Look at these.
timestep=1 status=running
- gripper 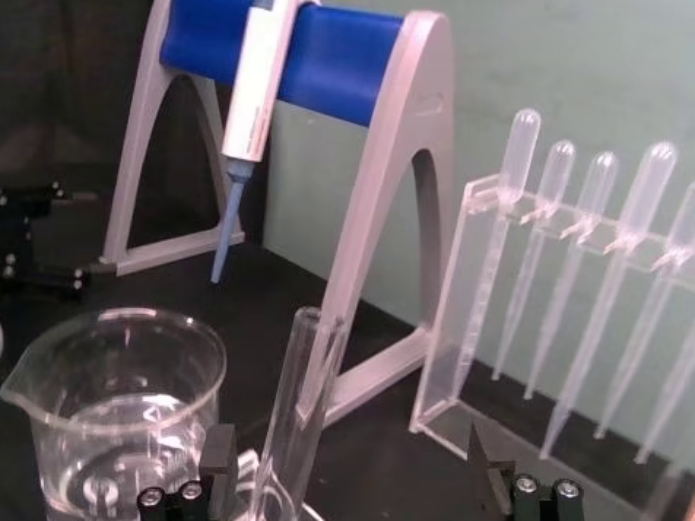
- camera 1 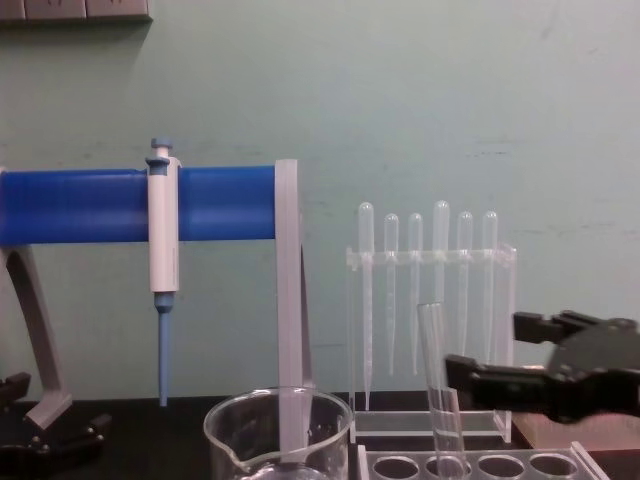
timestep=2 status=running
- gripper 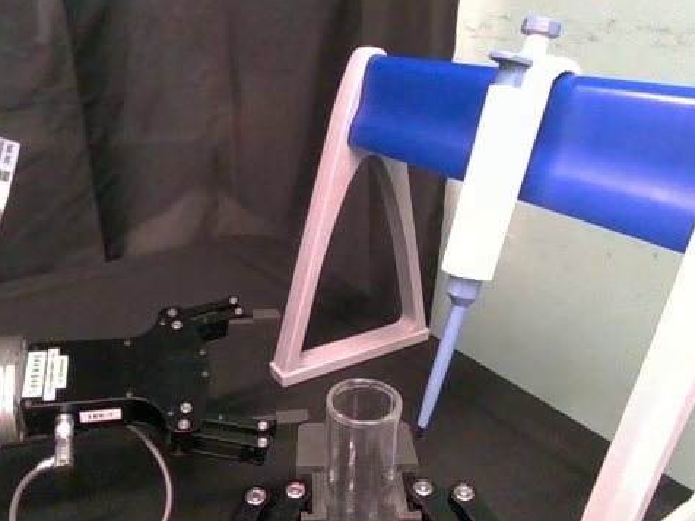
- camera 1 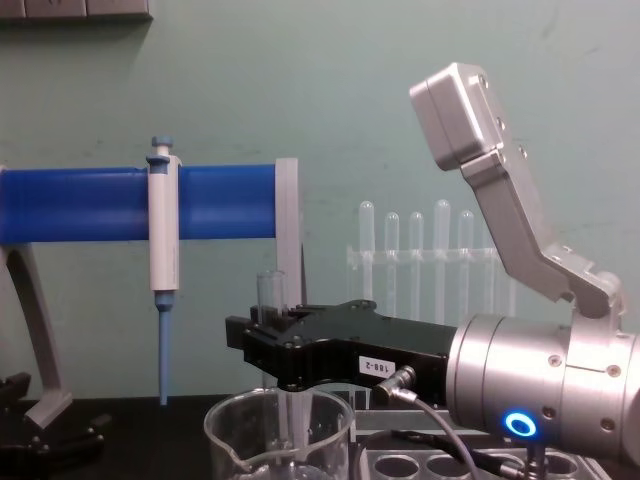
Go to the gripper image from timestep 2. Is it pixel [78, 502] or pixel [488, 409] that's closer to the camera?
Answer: pixel [78, 502]
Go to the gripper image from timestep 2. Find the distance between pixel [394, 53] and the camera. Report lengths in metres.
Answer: 0.770 metres
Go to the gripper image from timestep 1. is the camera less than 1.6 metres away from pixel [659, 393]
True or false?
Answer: true
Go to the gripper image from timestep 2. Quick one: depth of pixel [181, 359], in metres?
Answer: 0.325 metres
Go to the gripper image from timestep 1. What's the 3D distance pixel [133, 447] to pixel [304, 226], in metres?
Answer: 0.826 metres
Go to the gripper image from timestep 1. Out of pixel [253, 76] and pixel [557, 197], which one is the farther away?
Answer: pixel [253, 76]
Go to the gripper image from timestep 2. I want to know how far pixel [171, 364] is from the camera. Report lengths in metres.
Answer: 0.320 metres
